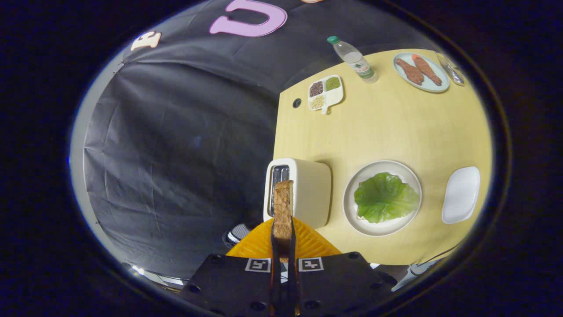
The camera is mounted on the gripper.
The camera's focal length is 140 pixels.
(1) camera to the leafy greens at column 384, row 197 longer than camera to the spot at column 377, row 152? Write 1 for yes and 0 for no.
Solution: 0
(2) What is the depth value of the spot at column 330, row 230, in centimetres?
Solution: The camera is 41.0 cm from the spot at column 330, row 230.
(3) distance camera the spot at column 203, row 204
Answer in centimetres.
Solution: Somewhere near 71.6 cm.
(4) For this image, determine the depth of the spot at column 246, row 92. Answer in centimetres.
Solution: Maybe 75.3 cm.
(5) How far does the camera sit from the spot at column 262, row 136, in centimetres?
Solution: 87.8 cm from the camera.
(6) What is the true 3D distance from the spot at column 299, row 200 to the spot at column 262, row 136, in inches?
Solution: Looks like 25.9 in.
